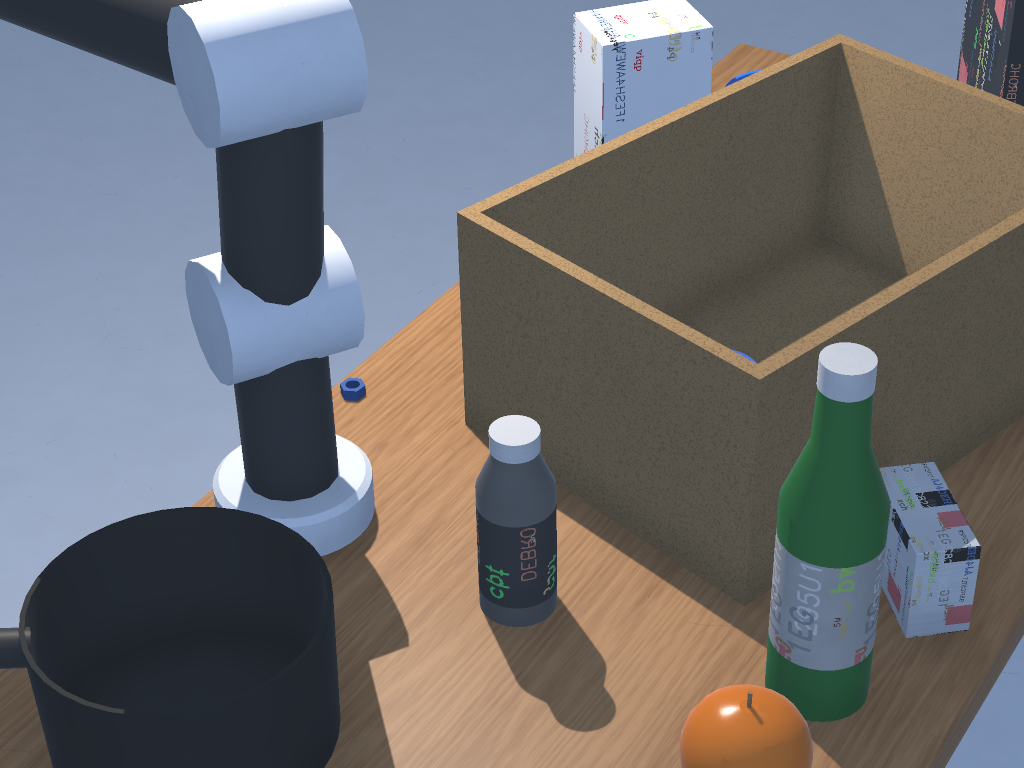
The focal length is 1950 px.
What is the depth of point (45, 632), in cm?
109.5
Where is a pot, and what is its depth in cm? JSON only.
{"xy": [183, 645], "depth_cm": 117.1}
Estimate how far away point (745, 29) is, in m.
3.46
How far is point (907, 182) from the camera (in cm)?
145.8
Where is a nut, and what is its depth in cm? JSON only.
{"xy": [353, 389], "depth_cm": 137.8}
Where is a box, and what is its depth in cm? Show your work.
Position in the image: (928, 553)
Opposite edges: (929, 462), (932, 634)
Size in pixels = √((932 - 929)² + (634 - 462)²) = 172 px
Physical size ≈ 10.6 cm
Distance from the camera = focal length × physical size / size in pixels = 1950 × 10.6 / 172 = 120.2 cm
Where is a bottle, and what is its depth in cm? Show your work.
Position in the image: (516, 526)
Opposite edges: (476, 522), (556, 519)
Size in pixels = √((556 - 476)² + (522 - 519)²) = 80 px
Physical size ≈ 4.7 cm
Distance from the camera = focal length × physical size / size in pixels = 1950 × 4.7 / 80 = 114.6 cm
